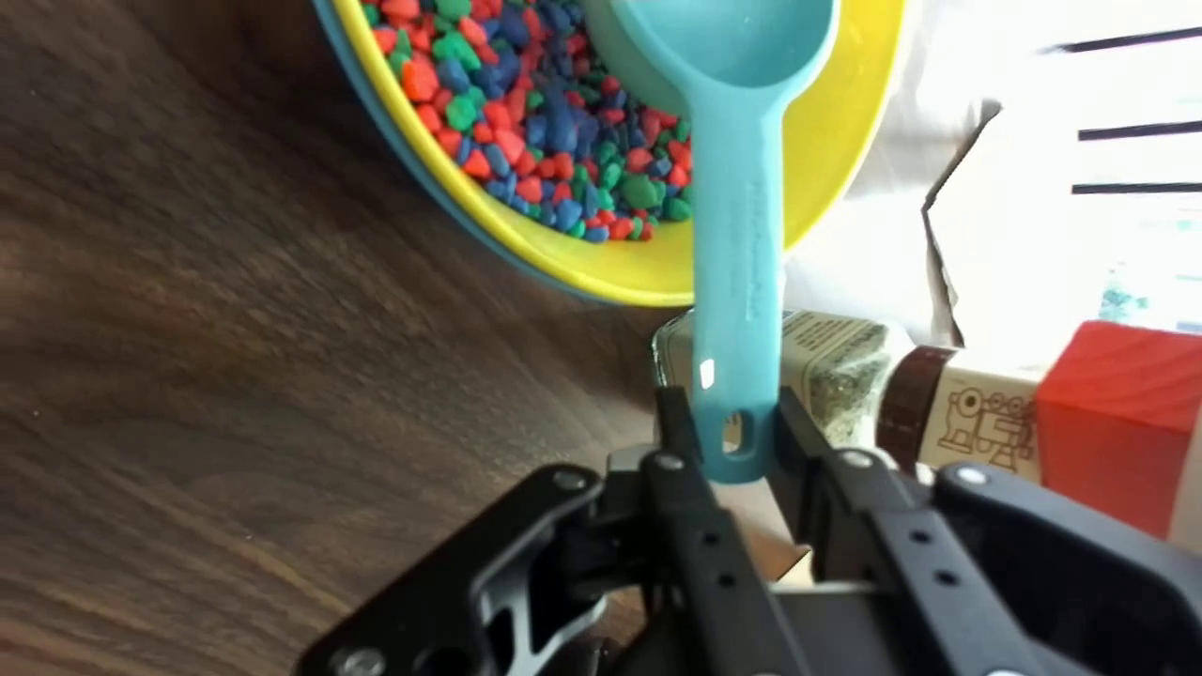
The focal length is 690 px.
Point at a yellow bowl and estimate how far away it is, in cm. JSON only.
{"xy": [636, 273], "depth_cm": 17.2}
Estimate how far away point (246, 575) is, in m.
0.187
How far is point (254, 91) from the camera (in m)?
0.165
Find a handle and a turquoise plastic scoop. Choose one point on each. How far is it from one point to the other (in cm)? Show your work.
Handle: pixel (736, 137), depth ≈ 14.7 cm
Turquoise plastic scoop: pixel (716, 59), depth ≈ 15.7 cm
Gap across the image ≈ 2.1 cm
Depth gap = 15.7 - 14.7 = 1.0 cm
Distance = √(gap across the image² + depth gap²) = √(2.1² + 1.0²) = 2.3 cm
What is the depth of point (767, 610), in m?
0.081
